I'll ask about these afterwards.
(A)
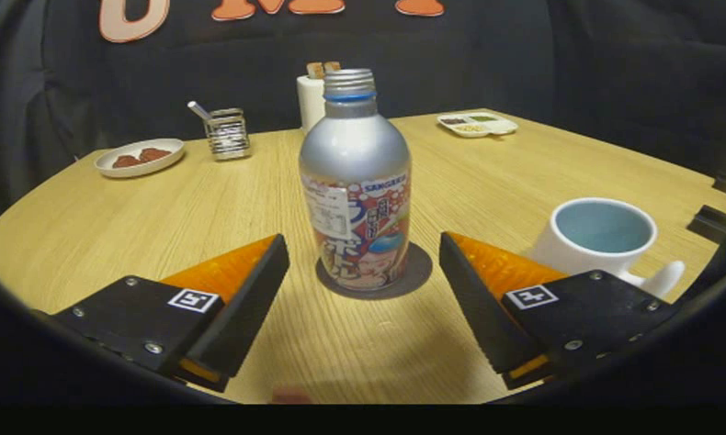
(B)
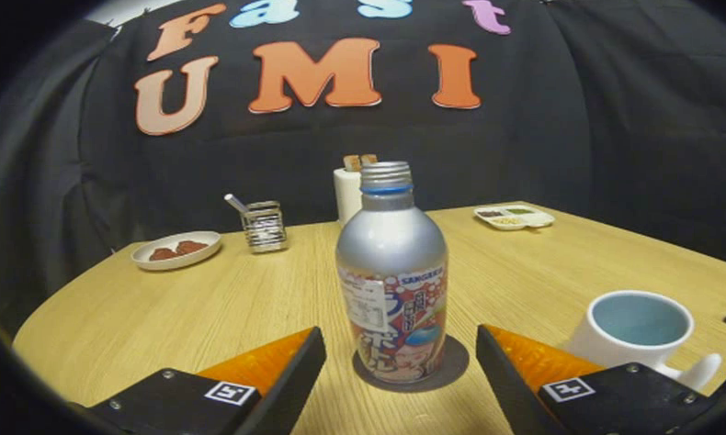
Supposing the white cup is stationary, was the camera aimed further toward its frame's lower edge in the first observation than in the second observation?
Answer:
yes
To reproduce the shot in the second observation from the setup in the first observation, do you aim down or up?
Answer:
up
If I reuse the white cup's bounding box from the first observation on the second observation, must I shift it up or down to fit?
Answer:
down
